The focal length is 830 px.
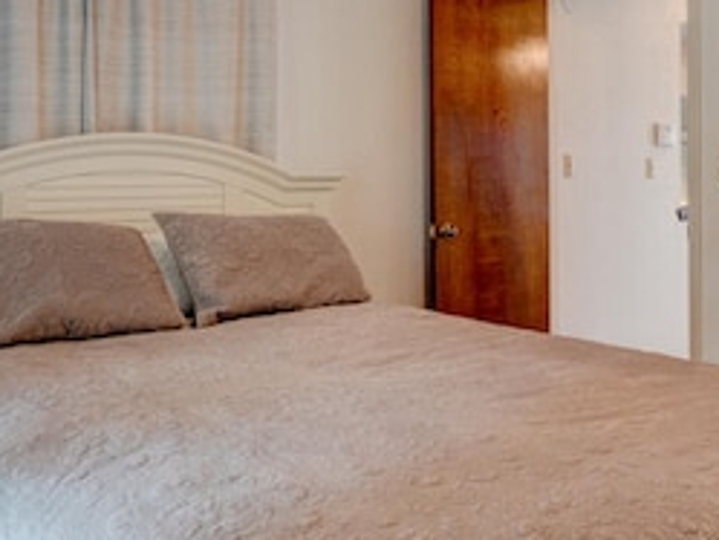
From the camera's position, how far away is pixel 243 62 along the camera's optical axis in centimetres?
308

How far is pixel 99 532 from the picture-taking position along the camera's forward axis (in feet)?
3.72

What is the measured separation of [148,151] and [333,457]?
1.77m

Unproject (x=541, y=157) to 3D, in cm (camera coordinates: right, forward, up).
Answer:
(88, 402, 56)

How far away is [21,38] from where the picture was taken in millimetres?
2546

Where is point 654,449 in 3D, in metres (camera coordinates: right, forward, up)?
(0.47, 1.40, -0.27)

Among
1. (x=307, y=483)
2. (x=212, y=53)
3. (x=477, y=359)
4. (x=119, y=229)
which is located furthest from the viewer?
(x=212, y=53)

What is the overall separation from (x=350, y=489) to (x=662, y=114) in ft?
13.0

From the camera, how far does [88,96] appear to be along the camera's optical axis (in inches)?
107

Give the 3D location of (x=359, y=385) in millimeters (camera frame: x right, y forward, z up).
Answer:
(-3, 1785, -227)

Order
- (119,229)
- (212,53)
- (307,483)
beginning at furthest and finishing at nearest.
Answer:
(212,53) → (119,229) → (307,483)

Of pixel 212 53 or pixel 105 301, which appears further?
pixel 212 53

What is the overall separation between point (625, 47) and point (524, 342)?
299 cm

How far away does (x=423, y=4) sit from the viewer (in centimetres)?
365

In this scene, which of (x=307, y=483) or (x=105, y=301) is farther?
(x=105, y=301)

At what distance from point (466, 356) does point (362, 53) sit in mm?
1867

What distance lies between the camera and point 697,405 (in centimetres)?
163

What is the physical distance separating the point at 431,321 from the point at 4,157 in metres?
1.39

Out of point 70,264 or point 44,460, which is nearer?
point 44,460

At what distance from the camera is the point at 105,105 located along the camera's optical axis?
2778mm

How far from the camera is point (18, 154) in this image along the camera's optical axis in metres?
2.55

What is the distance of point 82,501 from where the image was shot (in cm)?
122

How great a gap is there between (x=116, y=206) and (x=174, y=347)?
827mm
